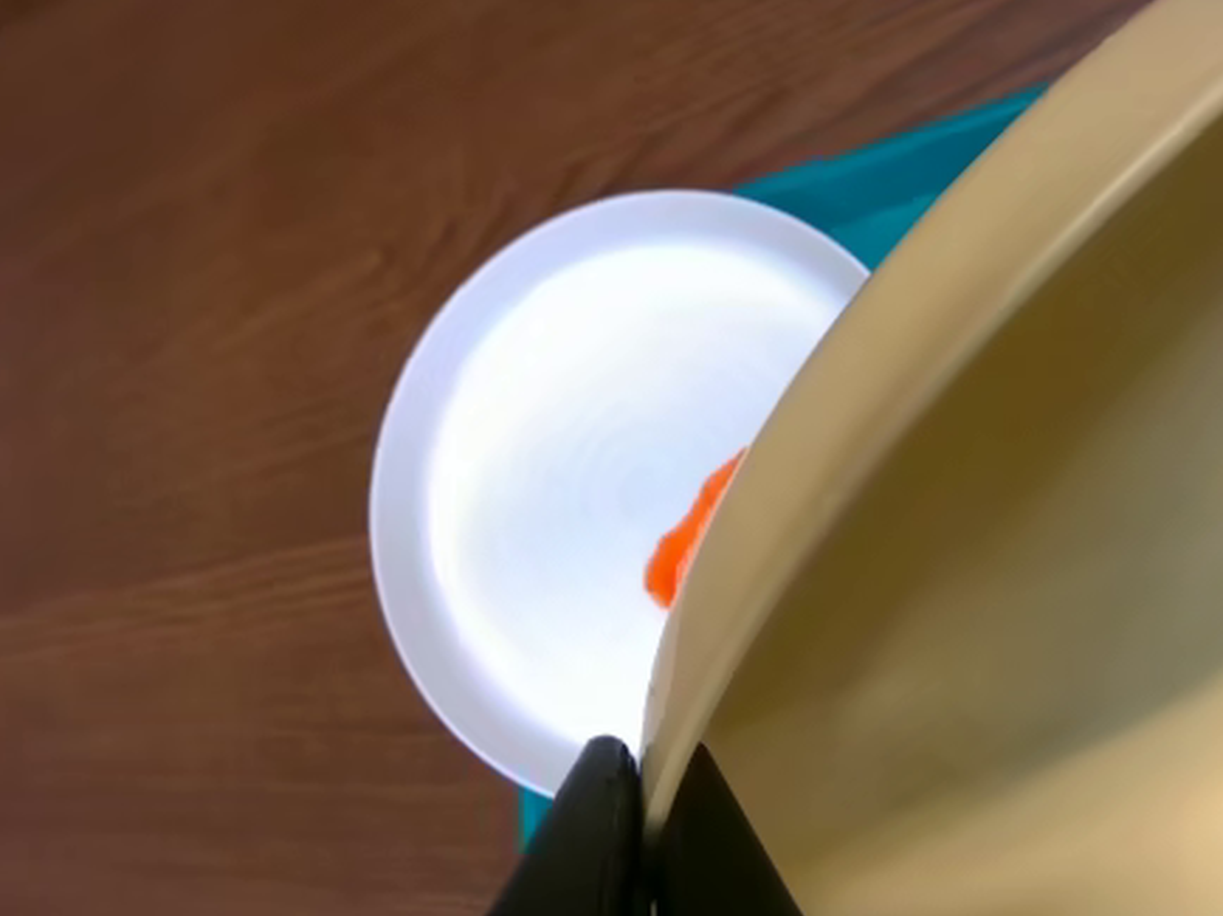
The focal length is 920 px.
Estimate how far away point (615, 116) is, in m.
0.340
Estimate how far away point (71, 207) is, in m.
0.511
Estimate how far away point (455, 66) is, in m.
0.385
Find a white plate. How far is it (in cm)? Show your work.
Location: (607, 356)
Edge pixels: (442, 717), (698, 193)
Size in pixels = √((698 − 442)² + (717 − 193)²) = 583 px
Real size ≈ 18.7 cm
Distance from the camera = focal length × real size ÷ size in pixels = 920 × 18.7 ÷ 583 = 29.5 cm
